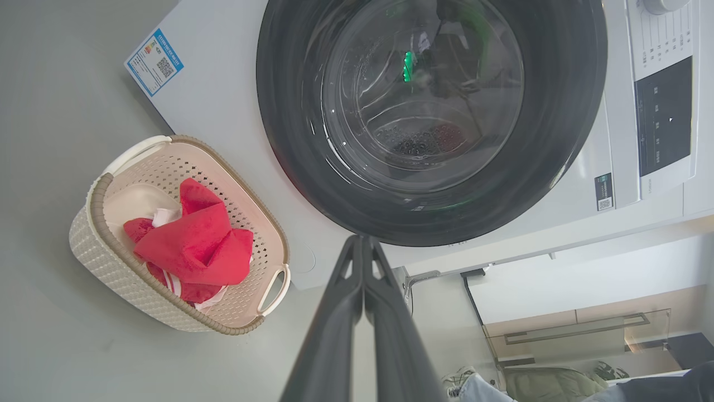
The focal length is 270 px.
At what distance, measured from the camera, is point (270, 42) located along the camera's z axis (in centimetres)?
35.5

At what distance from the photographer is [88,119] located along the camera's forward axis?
0.393m

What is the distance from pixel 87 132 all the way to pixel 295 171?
0.316 metres

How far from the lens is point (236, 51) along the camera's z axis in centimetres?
39.8

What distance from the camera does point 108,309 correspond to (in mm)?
365

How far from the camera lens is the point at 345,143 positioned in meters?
0.470

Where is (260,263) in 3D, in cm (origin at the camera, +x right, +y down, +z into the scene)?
(-16.8, 8.5, 46.7)

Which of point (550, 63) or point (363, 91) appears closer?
point (550, 63)

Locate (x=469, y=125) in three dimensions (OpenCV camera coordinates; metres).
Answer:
(0.172, -0.137, 0.421)

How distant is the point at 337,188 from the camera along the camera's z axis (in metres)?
0.453

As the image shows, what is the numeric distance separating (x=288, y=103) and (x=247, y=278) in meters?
0.287

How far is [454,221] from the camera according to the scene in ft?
1.484

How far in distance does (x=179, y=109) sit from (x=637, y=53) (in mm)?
665

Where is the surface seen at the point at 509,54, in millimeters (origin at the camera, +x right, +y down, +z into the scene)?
(201, -212, 355)

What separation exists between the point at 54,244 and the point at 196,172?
0.195 metres

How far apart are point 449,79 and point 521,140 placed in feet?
0.453

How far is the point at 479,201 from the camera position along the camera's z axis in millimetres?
437

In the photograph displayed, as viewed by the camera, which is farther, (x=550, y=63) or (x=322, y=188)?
(x=322, y=188)

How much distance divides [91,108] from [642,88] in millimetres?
782

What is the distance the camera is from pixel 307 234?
55.8cm
